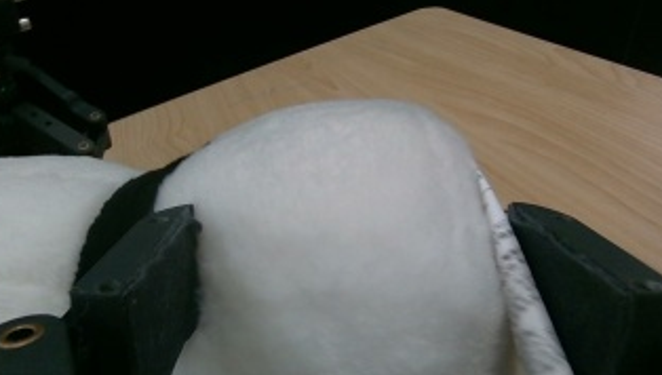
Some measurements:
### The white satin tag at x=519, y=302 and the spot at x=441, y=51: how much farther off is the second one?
Subtracting the depth of the white satin tag at x=519, y=302 from that of the spot at x=441, y=51 gives 40.0 cm.

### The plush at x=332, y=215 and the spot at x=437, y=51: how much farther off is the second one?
Subtracting the depth of the plush at x=332, y=215 from that of the spot at x=437, y=51 gives 39.5 cm.

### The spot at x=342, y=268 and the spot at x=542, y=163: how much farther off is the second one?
Subtracting the depth of the spot at x=342, y=268 from that of the spot at x=542, y=163 gives 22.7 cm.

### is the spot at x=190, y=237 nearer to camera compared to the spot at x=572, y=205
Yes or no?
yes

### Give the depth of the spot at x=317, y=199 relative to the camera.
The camera sees the spot at x=317, y=199 at a depth of 8.6 cm.

